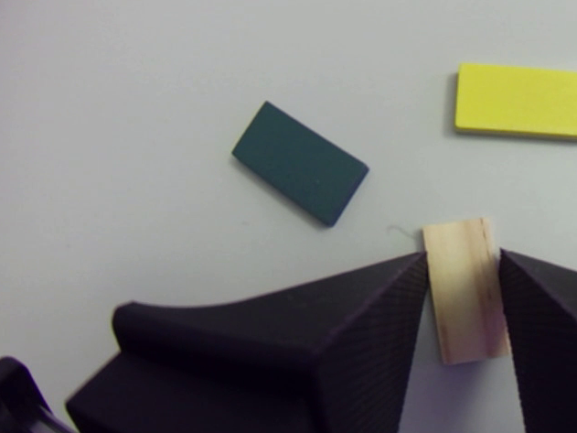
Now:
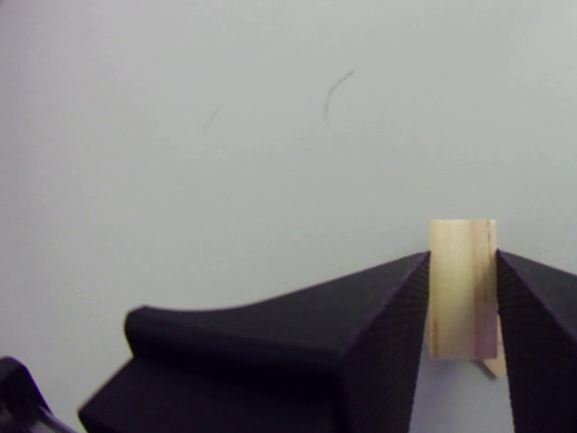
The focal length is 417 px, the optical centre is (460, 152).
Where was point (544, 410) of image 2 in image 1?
on the gripper
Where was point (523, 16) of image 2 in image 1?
out of view
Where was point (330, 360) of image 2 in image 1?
on the gripper
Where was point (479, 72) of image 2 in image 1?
out of view
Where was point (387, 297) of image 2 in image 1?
on the gripper
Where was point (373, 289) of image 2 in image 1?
on the gripper
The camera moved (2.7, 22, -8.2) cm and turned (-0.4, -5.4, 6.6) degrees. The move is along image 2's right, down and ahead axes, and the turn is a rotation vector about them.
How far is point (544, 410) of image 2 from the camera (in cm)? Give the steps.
Same point in image 1: it moves with the camera, so can't triangulate
Depth by eye ≈ 6.2 cm
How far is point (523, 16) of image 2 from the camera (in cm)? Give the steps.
Same point in image 1: out of view, so can't triangulate
Depth by eye ≈ 15.7 cm
